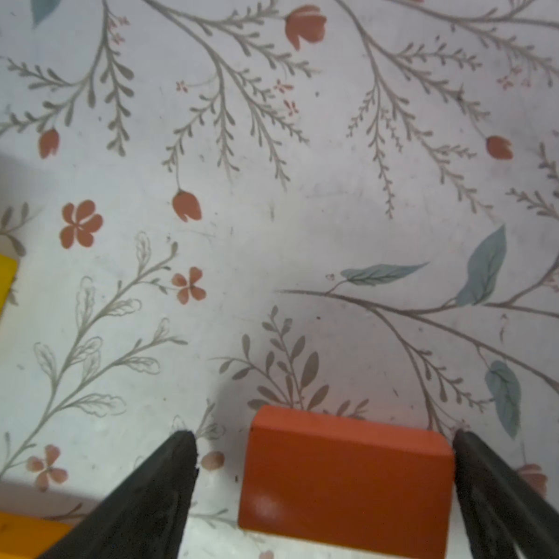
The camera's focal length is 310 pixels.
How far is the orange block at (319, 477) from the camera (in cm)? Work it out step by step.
Physical size ≈ 5.9 cm
Edges: (245, 465), (451, 499)
Apparent size = √((451 - 245)² + (499 - 465)²) = 209 px
Depth = focal length · physical size / apparent size = 310 · 5.9 / 209 = 8.8 cm
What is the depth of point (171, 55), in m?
0.115
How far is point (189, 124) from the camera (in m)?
0.113
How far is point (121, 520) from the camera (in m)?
0.062
